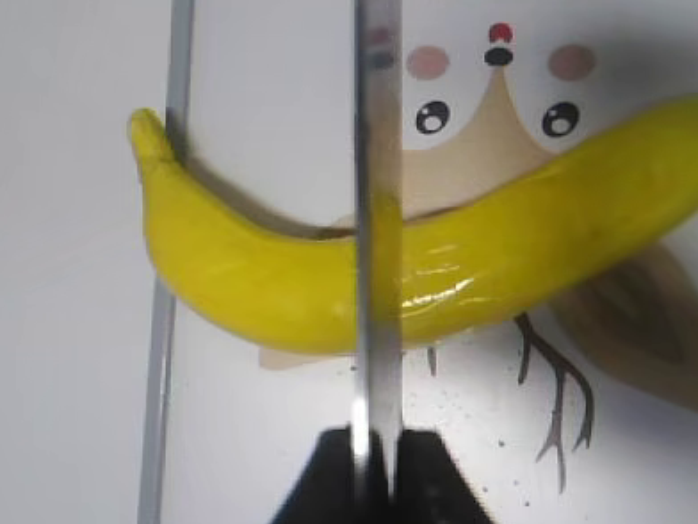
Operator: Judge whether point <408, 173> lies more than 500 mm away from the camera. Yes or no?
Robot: No
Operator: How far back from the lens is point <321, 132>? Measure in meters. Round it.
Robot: 0.28 m
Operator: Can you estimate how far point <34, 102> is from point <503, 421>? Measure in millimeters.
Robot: 197 mm
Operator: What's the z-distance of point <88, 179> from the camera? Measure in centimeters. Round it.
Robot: 31 cm
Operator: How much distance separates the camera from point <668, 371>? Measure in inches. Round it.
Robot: 10 in
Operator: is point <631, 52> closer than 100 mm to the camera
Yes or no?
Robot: No
